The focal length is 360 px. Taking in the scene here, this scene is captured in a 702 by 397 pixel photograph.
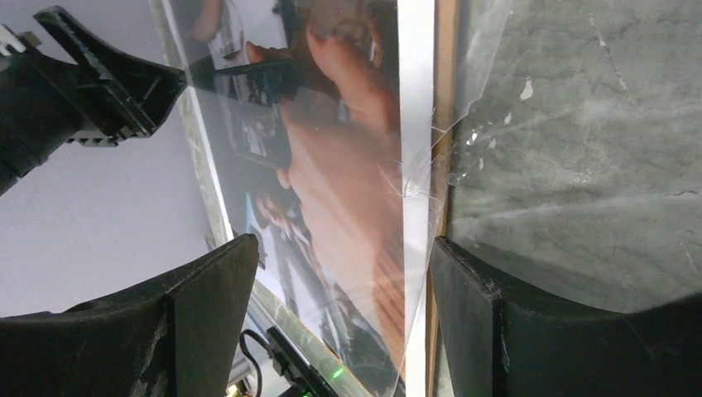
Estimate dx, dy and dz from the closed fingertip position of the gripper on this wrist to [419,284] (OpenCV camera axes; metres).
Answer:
(0.037, 0.025, 0.030)

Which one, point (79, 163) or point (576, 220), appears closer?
point (576, 220)

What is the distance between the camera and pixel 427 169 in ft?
0.486

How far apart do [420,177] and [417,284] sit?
0.060 m

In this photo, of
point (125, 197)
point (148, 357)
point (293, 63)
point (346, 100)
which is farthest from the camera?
point (125, 197)

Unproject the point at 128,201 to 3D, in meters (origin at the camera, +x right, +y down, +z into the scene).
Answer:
(-0.288, 0.006, 0.449)

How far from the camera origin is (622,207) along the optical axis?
0.099m

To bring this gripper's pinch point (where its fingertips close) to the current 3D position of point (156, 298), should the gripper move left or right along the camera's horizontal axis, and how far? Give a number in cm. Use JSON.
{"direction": "left", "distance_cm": 3.9}

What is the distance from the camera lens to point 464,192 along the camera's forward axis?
14.0 cm

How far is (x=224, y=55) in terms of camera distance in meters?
0.263

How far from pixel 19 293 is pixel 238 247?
461 mm

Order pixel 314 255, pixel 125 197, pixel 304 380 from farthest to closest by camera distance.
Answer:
pixel 125 197 → pixel 304 380 → pixel 314 255

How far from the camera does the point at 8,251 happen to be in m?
0.386

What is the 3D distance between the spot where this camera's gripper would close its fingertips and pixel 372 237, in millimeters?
50

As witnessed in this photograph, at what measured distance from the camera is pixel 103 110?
289mm

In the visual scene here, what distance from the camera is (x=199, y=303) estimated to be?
0.310 ft

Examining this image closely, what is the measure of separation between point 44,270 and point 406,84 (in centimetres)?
49.6

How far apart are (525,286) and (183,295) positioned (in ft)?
0.275

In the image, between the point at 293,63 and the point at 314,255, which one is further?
the point at 314,255

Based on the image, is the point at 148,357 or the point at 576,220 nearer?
the point at 148,357

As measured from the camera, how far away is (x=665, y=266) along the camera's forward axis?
9.6 centimetres

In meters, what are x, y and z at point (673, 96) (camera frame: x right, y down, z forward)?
(0.074, -0.023, 0.083)

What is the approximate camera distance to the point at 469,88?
122 mm

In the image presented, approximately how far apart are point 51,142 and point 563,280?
33.6 centimetres

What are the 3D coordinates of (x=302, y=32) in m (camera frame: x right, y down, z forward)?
(-0.027, -0.082, 0.179)

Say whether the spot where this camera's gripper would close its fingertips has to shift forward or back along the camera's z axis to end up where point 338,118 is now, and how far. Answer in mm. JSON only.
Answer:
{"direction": "forward", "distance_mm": 33}

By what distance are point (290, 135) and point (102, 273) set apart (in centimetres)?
40.2
